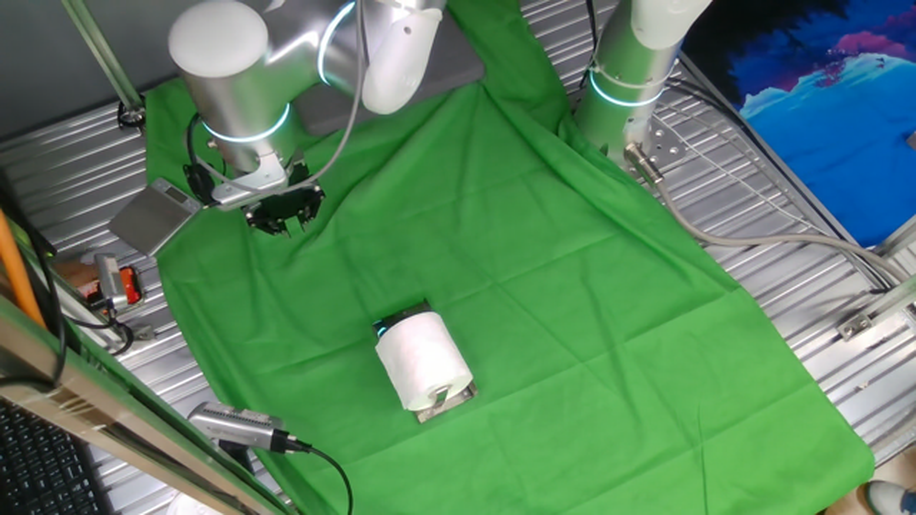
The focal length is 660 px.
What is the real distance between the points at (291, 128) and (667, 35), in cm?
55.5
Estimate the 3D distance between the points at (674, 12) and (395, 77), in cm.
45.2
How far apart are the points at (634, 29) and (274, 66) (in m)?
0.536
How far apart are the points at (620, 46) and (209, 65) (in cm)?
61.9
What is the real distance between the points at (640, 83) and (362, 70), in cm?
52.9
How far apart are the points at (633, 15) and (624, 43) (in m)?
0.064
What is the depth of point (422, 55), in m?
0.711
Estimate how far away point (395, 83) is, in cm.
69.7
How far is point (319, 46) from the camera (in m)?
0.694
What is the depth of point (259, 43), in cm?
64.1
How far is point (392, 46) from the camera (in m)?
0.678
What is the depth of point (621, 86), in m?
1.051
